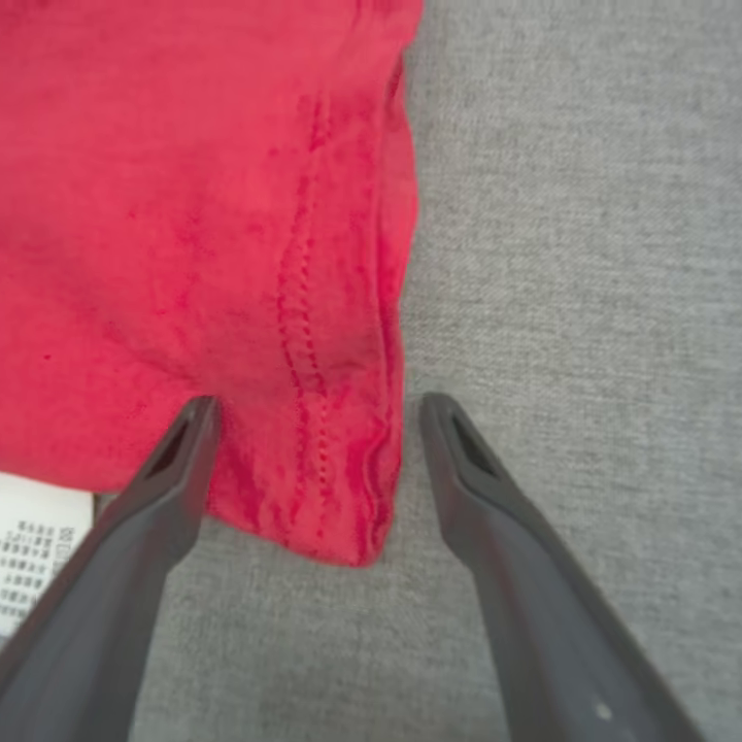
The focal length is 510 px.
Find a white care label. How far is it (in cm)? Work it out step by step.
Location: (36, 516)
Edge pixels: (2, 635), (44, 483)
Apparent span = √((44 - 2)² + (635 - 483)²) = 158 px
Physical span ≈ 3.1 cm
Depth = focal length · physical span / apparent span = 510 · 3.1 / 158 = 10.0 cm
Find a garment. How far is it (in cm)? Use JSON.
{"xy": [27, 220], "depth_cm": 11.6}
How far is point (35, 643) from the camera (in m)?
0.06
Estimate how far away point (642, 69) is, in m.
0.12
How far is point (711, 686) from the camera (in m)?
0.08
